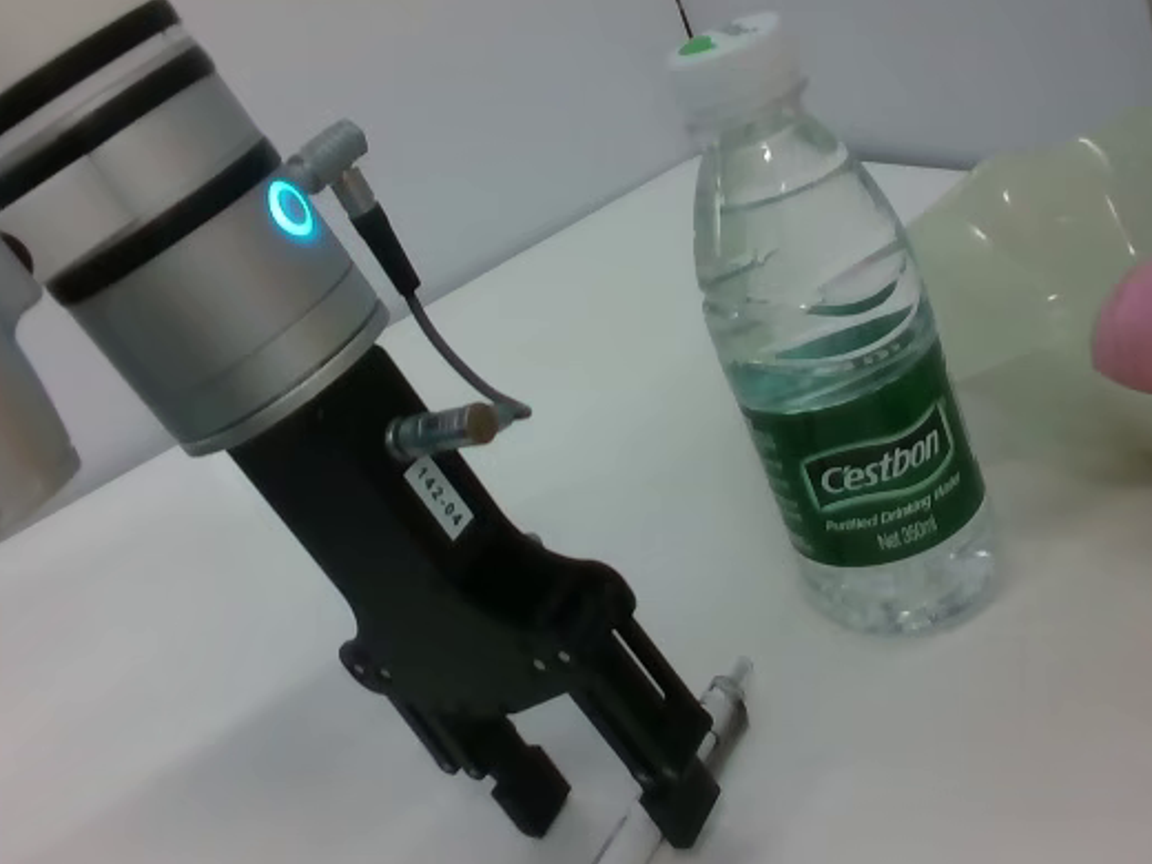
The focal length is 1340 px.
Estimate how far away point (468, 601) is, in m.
0.305
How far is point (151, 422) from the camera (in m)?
0.805
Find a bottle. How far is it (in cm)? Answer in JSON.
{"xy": [834, 337], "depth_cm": 34.8}
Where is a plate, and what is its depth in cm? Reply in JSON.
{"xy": [1104, 249], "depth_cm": 51.7}
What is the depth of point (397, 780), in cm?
42.8
